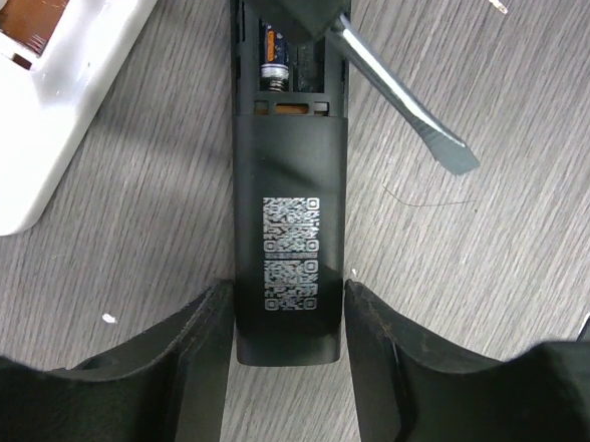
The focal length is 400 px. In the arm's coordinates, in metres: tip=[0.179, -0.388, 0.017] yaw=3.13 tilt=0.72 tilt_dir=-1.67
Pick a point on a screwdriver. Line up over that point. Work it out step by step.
Screwdriver: pixel (304, 19)
Where the gripper would land: (289, 287)
Error right in the image ≈ -0.004 m
Error up in the image ≈ 0.064 m
Image right, in the arm's axes = (cos(yaw), sin(yaw)) = (cos(3.13), sin(3.13)) = (-1.000, 0.012)
Image up, in the arm's axes = (-sin(yaw), cos(yaw)) = (-0.012, -1.000)
Move = error right × image right + error up × image up = -0.004 × (-1.000, 0.012) + 0.064 × (-0.012, -1.000) = (0.003, -0.064) m
Goal = tip + move = (0.179, -0.388) + (0.003, -0.064) = (0.182, -0.452) m
Distance to move = √(0.003² + (-0.064)²) = 0.064 m
Lined up before the move (within 0.02 m)? 0.064 ≥ 0.02, so no
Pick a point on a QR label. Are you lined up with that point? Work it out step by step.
QR label: pixel (291, 217)
Where the gripper would land: (289, 287)
Error right in the image ≈ 0.000 m
Error up in the image ≈ 0.028 m
Image right, in the arm's axes = (cos(yaw), sin(yaw)) = (cos(3.13), sin(3.13)) = (-1.000, 0.012)
Image up, in the arm's axes = (-sin(yaw), cos(yaw)) = (-0.012, -1.000)
Move = error right × image right + error up × image up = 0.000 × (-1.000, 0.012) + 0.028 × (-0.012, -1.000) = (0.000, -0.028) m
Goal = tip + move = (0.179, -0.388) + (0.000, -0.028) = (0.179, -0.416) m
Distance to move = √(0.000² + (-0.028)²) = 0.028 m
Lined up (within 0.02 m)? 0.028 ≥ 0.02, so no
